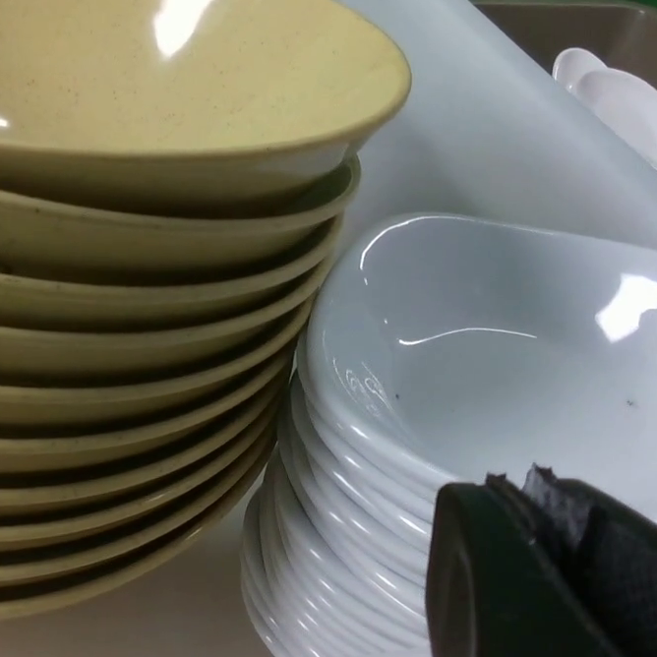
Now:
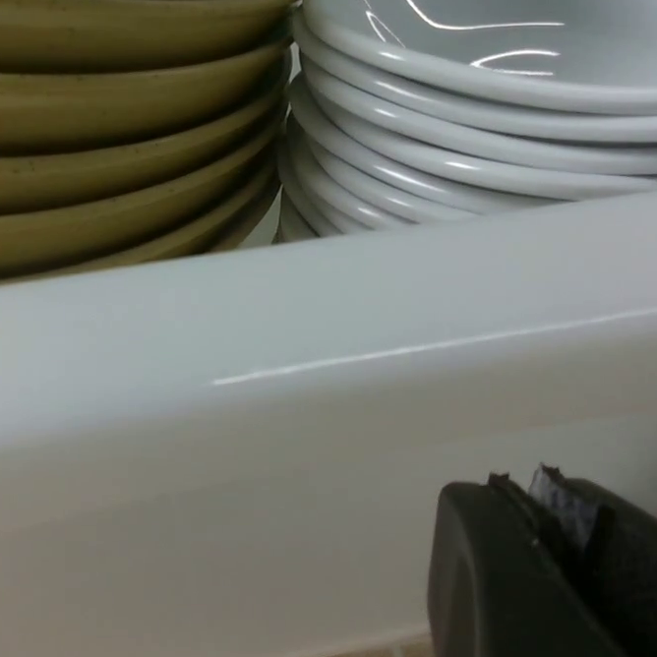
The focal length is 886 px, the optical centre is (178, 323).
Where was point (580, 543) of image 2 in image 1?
on the gripper
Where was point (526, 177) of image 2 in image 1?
hidden
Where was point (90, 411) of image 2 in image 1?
out of view
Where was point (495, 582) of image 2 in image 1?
on the gripper
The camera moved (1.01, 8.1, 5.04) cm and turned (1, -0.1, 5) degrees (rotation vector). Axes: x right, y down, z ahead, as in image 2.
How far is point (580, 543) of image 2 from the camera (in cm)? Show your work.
In image 1: it moves with the camera, so can't triangulate
Depth by eye ≈ 9.9 cm
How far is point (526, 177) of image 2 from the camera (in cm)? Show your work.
In image 1: hidden, so can't triangulate
Depth by eye ≈ 17.0 cm
